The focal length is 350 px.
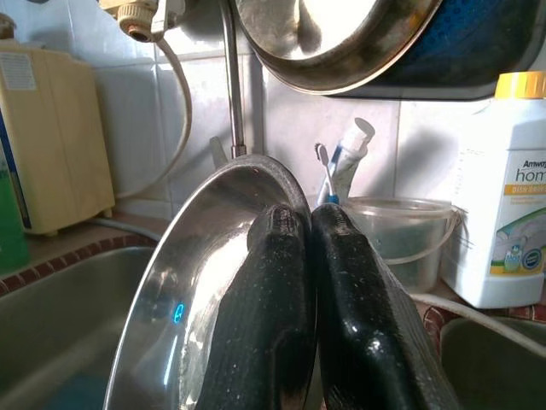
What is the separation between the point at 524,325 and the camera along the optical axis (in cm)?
34.1

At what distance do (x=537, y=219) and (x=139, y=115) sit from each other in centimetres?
58.8

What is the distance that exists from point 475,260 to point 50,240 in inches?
23.39

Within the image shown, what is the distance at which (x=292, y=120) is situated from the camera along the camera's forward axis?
488mm

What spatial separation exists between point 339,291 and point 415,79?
1.239 feet

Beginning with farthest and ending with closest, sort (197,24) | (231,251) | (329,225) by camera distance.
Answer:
(197,24) > (231,251) > (329,225)

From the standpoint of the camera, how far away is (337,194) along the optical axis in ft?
1.374

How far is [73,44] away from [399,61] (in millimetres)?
582

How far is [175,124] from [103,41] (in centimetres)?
20.2

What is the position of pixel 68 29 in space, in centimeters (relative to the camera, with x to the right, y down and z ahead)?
(-37.2, -31.4, 62.1)

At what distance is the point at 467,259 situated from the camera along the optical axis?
35.3 cm

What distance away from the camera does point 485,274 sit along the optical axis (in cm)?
33.8

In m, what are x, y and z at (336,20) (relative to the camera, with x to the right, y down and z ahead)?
(0.067, -0.188, 0.353)

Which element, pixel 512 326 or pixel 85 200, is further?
pixel 85 200

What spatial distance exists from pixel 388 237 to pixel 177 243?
228mm

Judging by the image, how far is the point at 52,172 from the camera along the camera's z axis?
20.70 inches

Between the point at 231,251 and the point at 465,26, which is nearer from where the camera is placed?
the point at 231,251

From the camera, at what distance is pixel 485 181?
0.329 meters

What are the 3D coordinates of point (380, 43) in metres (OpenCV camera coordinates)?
(0.113, -0.164, 0.353)

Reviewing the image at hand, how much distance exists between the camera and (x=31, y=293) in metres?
0.449

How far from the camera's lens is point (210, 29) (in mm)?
502

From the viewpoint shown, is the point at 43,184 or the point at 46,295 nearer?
the point at 46,295

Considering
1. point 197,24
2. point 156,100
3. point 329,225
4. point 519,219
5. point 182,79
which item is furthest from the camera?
point 156,100
